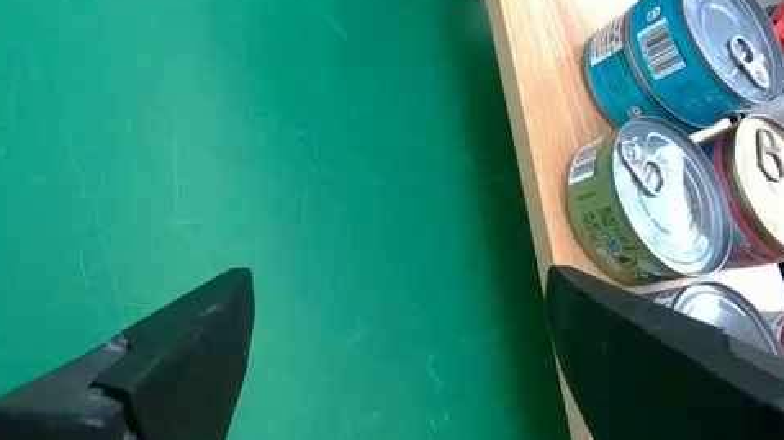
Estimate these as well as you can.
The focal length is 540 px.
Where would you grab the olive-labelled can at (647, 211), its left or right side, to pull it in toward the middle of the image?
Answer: left
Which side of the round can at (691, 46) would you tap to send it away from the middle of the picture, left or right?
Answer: left
